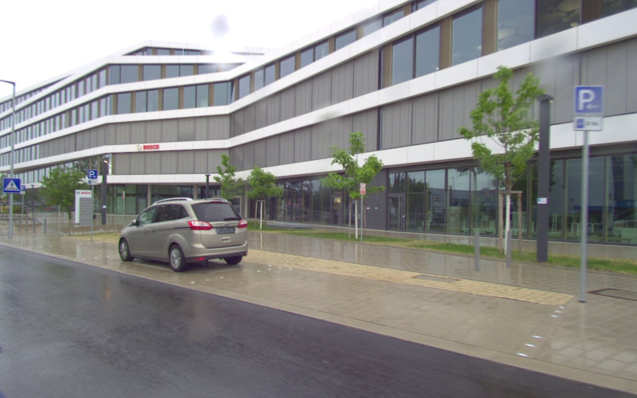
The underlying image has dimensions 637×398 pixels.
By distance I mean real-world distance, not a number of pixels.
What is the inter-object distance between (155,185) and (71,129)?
790 inches

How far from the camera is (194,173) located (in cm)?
4983

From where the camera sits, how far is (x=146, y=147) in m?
51.7

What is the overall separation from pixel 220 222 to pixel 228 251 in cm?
67

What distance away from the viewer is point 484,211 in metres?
63.6

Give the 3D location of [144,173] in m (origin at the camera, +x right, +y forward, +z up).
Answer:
(-24.28, 52.20, 3.43)

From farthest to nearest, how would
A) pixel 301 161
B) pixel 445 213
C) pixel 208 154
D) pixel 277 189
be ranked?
pixel 208 154 > pixel 301 161 > pixel 277 189 > pixel 445 213

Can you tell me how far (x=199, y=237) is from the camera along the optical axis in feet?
27.2

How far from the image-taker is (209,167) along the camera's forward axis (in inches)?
1939

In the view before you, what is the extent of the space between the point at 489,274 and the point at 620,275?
3.16 meters

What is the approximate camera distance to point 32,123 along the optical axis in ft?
244

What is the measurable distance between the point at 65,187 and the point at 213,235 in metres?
41.8

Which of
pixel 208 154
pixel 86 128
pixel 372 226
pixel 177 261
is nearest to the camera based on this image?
pixel 177 261

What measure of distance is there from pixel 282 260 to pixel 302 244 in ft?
15.8

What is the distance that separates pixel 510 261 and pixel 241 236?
295 inches

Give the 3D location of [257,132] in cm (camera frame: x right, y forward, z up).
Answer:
(-672, 4172, 710)

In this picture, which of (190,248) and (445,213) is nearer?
(190,248)

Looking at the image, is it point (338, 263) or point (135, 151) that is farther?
point (135, 151)

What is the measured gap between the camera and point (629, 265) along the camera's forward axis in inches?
425

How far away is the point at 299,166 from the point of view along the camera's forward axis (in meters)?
35.1

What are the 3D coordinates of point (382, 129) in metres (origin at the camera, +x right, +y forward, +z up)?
(4.51, 27.52, 4.74)

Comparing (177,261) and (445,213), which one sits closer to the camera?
(177,261)

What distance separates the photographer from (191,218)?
8434 mm
